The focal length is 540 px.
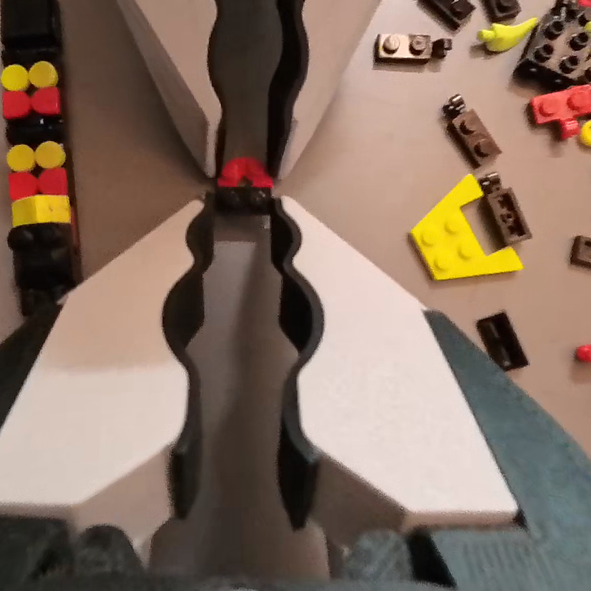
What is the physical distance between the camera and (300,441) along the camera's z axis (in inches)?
2.93

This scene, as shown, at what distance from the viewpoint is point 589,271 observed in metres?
0.169

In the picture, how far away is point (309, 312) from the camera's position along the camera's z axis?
9.9 centimetres

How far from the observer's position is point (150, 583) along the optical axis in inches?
2.16

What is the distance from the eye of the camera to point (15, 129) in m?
0.146

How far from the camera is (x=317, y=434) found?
0.075 m
